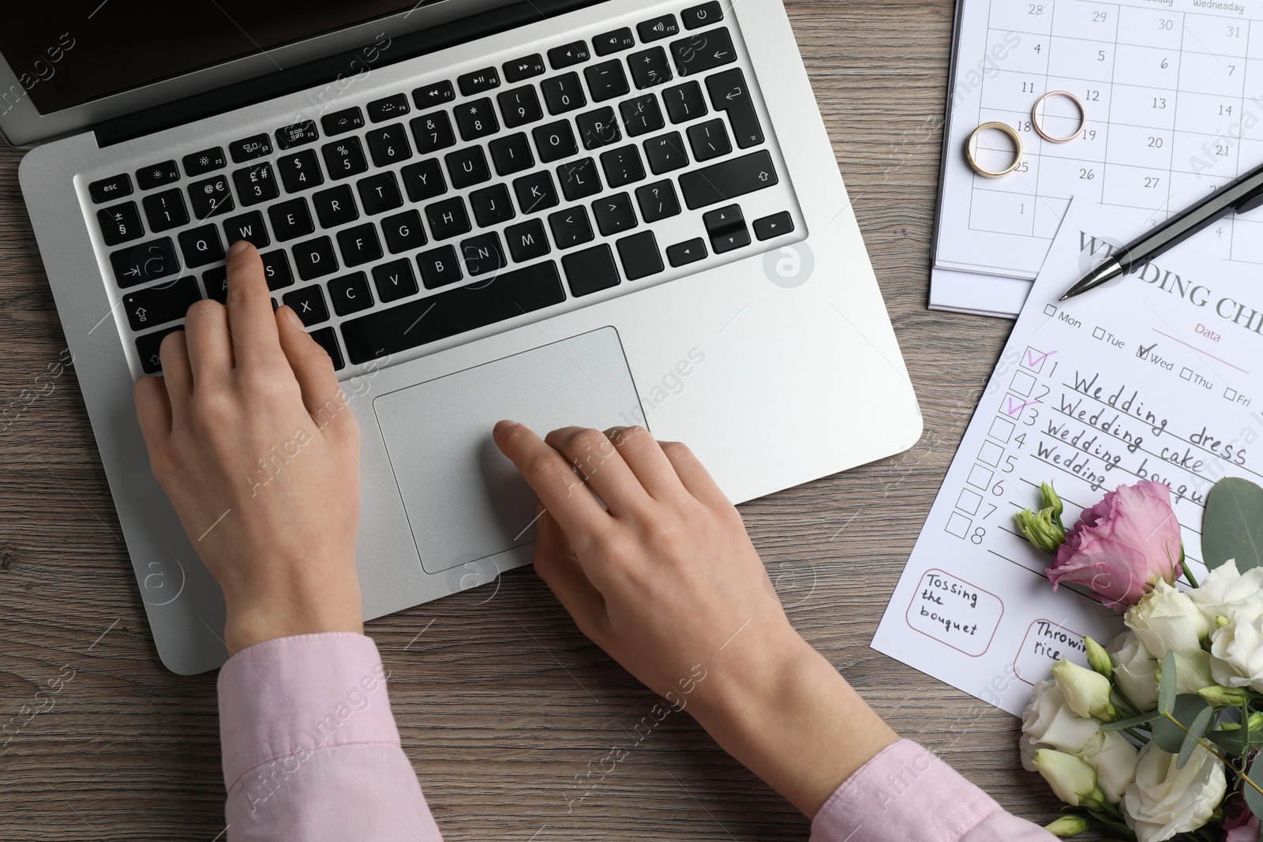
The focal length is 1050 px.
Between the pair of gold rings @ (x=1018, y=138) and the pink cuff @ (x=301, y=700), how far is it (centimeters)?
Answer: 38.7 centimeters
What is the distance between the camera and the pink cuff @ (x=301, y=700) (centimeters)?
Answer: 40.4 centimeters
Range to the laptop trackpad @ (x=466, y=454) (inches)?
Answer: 17.0 inches
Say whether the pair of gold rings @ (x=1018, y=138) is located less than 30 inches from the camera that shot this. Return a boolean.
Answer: True
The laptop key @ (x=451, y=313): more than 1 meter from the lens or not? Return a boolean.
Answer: False
